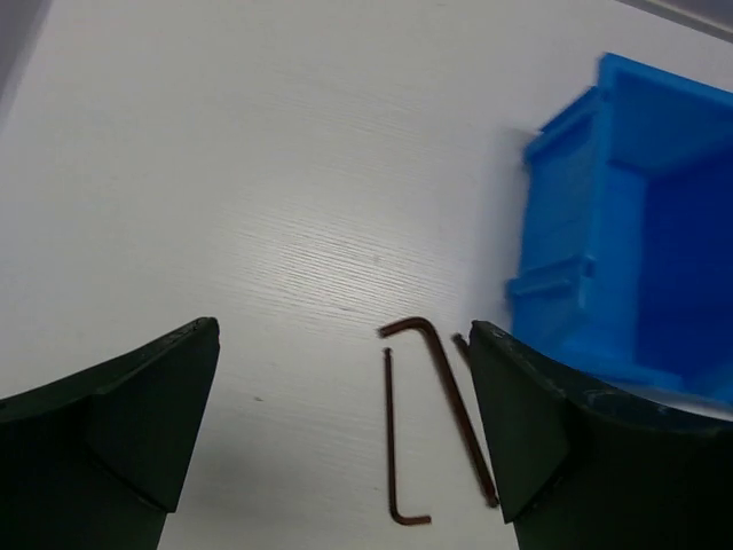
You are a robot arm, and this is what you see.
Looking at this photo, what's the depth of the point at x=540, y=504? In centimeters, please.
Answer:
approx. 9.1 centimeters
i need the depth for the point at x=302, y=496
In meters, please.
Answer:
approx. 0.356 meters
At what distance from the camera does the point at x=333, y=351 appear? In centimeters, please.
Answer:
approx. 37.7 centimeters
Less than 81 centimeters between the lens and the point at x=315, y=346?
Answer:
yep
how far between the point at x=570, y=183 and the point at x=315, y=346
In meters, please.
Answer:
approx. 0.241 meters
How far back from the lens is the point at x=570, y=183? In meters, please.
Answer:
approx. 0.349 meters
